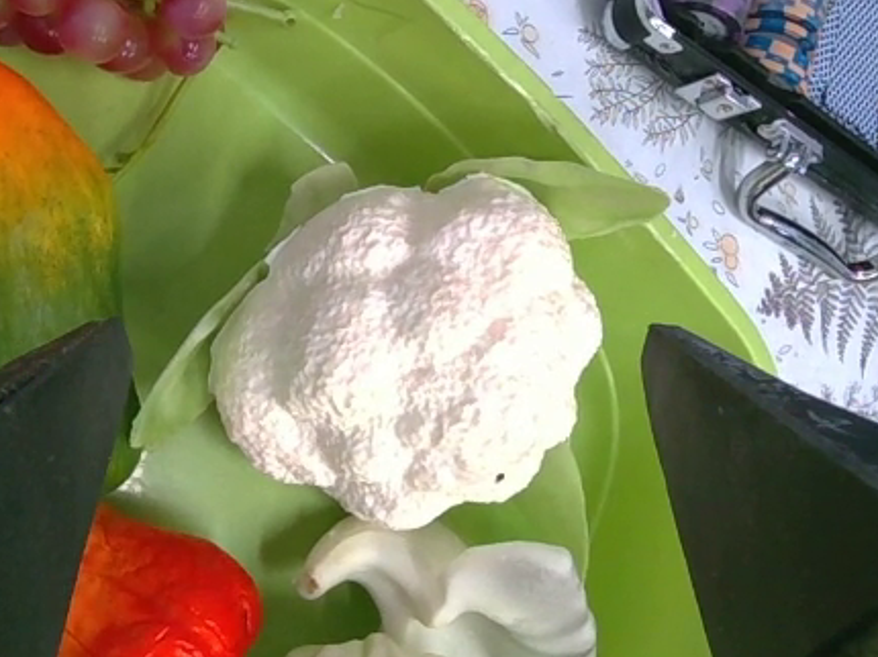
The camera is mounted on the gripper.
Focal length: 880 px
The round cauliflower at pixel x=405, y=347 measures 0.099 m across.
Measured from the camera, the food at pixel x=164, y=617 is 0.219 m away.
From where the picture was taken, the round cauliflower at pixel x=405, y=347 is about 0.226 m away.
